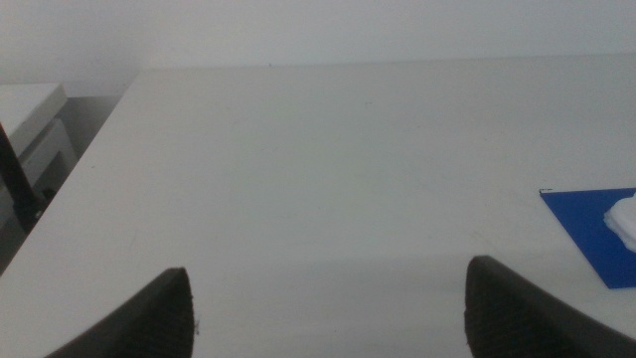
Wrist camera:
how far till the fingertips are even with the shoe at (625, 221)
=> 17.8 cm
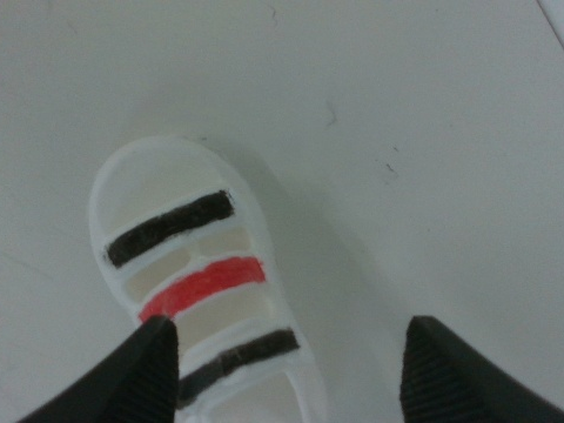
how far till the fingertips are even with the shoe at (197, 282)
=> 5.5 cm
